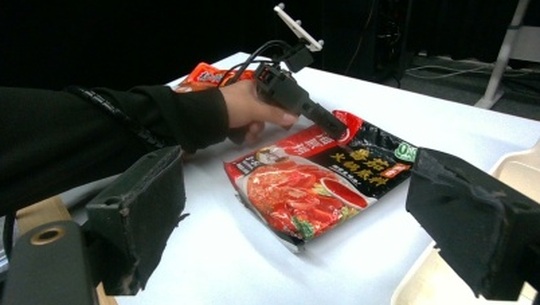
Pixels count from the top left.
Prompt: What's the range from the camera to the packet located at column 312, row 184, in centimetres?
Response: Depth: 29.4 cm.

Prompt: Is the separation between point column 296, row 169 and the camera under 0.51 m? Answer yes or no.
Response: yes

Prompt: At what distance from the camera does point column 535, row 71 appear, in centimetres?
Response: About 169.5 cm from the camera.

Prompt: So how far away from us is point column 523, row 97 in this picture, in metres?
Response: Looks like 1.541 m.

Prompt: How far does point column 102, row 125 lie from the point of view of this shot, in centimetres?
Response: It's 28.3 cm away.

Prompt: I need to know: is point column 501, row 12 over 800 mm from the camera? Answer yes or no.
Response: yes

